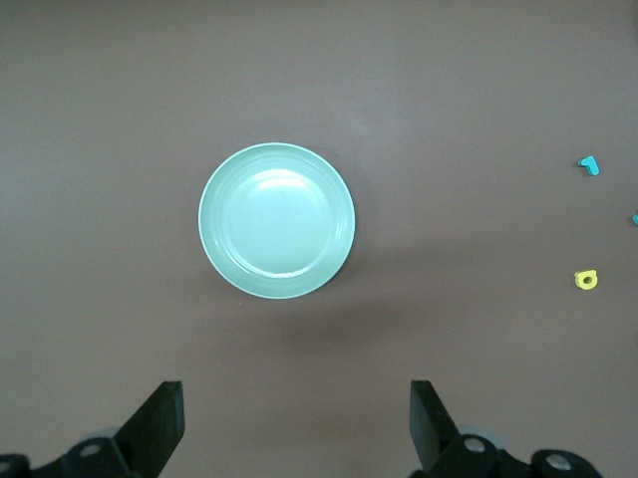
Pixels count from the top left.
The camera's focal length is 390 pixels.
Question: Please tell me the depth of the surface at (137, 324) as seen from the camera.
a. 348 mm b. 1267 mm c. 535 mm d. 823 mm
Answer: c. 535 mm

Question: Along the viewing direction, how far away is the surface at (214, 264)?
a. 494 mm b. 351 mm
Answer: a. 494 mm

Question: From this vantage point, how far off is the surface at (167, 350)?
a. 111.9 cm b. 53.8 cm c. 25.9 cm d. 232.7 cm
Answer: b. 53.8 cm

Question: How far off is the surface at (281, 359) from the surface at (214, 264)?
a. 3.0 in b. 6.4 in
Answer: b. 6.4 in

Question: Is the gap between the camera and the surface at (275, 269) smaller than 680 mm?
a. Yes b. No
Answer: a. Yes

